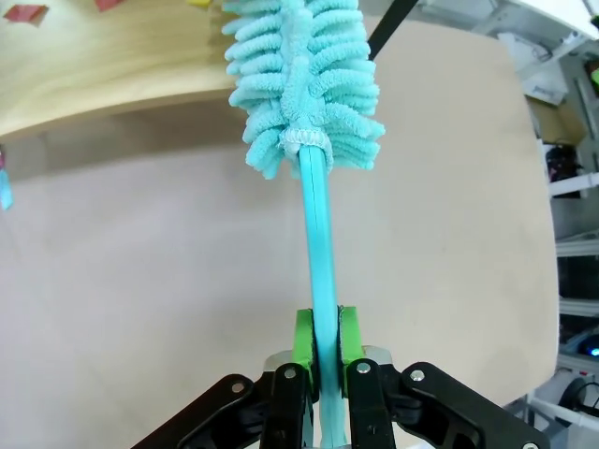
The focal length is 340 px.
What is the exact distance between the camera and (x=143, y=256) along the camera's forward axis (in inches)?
13.15

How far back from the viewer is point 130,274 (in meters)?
0.330

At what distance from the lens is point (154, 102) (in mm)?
196

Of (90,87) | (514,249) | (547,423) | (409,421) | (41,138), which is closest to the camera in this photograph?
(409,421)

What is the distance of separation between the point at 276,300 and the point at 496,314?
0.316 meters

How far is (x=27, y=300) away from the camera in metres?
0.297

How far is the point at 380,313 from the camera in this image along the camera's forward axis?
1.276 feet

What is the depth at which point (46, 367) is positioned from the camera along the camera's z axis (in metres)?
0.297

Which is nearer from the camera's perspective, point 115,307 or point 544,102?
point 115,307

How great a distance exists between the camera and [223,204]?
35.6cm

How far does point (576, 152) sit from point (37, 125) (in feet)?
8.013

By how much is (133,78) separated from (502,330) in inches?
20.85

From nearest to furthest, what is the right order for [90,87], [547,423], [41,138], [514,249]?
1. [90,87]
2. [41,138]
3. [514,249]
4. [547,423]

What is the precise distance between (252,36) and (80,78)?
0.472ft

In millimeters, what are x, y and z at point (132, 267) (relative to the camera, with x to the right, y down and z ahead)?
(-188, 31, 331)

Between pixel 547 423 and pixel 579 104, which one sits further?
pixel 579 104

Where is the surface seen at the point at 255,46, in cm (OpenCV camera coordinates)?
(-2.2, -8.1, 12.5)

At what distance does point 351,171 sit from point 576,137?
2193 millimetres

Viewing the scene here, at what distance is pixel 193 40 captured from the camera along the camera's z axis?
197 millimetres

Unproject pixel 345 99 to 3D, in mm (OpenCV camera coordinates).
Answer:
(15, -56, 128)

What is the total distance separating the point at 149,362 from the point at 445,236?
0.389 m

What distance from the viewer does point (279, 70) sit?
4.93 inches

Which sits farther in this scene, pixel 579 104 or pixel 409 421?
pixel 579 104
